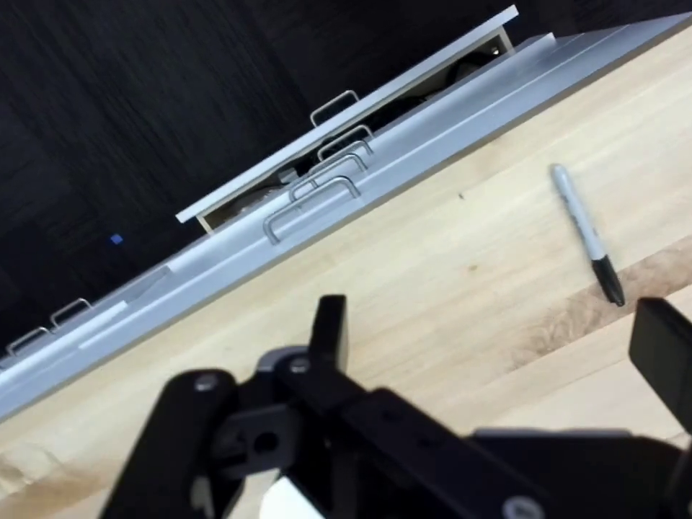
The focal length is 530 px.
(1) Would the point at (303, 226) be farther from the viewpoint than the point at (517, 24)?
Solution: No
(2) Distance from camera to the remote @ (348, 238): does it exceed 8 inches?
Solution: Not in the image
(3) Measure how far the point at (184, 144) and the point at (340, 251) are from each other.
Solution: 38.8 inches
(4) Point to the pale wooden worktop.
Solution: (433, 274)
